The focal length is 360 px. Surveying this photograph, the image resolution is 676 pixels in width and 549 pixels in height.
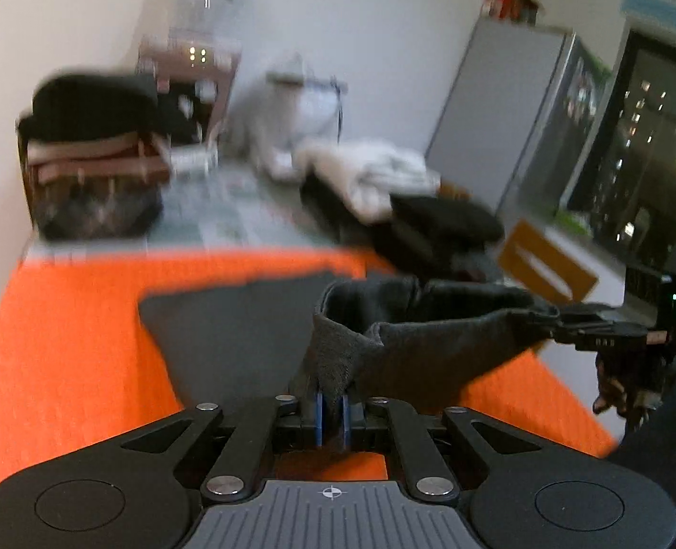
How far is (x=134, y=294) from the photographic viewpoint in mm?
385

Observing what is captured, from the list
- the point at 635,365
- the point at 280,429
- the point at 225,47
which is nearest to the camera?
the point at 280,429

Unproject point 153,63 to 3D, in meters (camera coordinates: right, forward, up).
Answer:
(-0.451, 0.688, 0.536)

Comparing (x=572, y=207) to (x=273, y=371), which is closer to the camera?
(x=273, y=371)

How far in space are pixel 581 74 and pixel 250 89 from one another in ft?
4.435

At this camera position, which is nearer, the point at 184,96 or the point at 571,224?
the point at 184,96

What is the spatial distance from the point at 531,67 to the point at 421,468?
5.379ft

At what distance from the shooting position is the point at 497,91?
1310mm

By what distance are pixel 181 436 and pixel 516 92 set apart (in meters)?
1.630

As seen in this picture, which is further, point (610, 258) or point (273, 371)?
point (610, 258)

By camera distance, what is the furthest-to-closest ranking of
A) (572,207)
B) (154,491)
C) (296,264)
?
(572,207)
(296,264)
(154,491)

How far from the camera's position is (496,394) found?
454 mm

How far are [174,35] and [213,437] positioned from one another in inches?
37.59

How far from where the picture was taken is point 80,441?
209 mm

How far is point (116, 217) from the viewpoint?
43.7 cm

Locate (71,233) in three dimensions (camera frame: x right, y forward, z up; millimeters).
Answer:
(-380, 406, 66)

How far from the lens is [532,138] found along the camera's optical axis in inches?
48.15

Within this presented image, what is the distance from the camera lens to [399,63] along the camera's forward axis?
1.290 meters

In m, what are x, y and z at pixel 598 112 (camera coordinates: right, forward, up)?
(1.354, 1.351, 0.870)

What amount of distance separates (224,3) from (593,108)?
166.6cm

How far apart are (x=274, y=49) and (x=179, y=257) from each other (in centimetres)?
91.0

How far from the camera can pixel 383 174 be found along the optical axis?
2.217ft

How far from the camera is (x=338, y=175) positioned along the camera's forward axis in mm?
661
